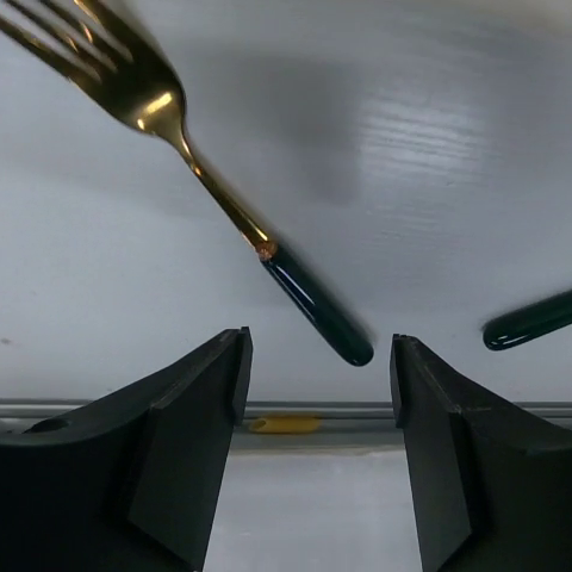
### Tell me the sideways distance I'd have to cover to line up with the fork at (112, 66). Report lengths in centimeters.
5.5 centimetres left.

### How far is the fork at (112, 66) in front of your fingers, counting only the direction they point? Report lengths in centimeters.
Approx. 4.4 centimetres.

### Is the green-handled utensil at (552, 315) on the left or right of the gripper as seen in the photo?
Right.

